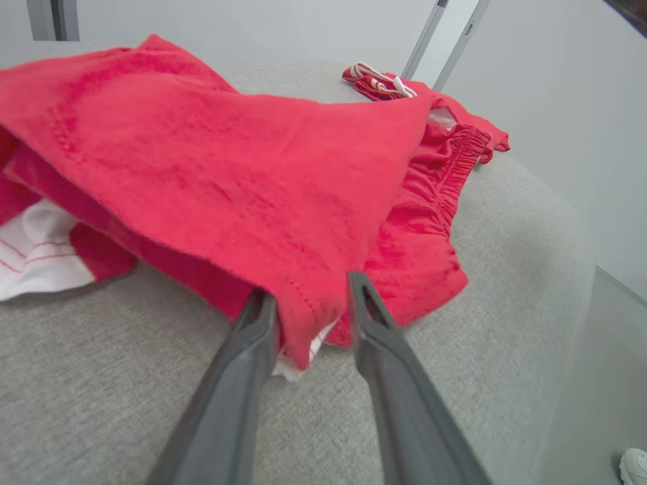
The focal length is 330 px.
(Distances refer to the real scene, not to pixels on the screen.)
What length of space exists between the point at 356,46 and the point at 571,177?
72.6cm

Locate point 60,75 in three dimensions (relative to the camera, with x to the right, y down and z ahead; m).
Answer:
(-0.091, -0.058, 0.112)

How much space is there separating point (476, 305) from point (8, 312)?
228 millimetres

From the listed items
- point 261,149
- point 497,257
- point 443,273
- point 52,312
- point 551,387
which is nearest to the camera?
point 52,312

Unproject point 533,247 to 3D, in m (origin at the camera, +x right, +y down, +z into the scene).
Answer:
(0.191, 0.005, 0.299)

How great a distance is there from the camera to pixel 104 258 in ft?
0.400

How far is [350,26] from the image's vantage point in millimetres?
888

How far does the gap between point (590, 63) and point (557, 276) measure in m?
0.876

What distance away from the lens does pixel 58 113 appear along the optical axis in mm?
103

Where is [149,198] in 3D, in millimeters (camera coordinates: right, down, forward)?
(-54, -14, 102)

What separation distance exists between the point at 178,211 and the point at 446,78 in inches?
46.86

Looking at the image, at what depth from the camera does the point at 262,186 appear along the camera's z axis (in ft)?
0.416

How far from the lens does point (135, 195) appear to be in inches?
3.95

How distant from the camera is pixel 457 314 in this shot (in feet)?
0.644

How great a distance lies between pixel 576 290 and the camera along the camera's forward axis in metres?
0.279

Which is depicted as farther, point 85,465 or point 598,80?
point 598,80

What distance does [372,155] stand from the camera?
0.179 meters

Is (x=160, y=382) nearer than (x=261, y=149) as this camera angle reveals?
Yes

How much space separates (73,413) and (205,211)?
0.073m

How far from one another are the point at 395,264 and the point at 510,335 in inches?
4.12

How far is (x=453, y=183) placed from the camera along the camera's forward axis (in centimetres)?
24.3

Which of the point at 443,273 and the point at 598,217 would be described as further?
the point at 598,217

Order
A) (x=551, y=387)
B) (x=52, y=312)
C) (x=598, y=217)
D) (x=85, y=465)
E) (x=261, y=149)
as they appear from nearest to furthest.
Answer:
1. (x=85, y=465)
2. (x=52, y=312)
3. (x=261, y=149)
4. (x=551, y=387)
5. (x=598, y=217)
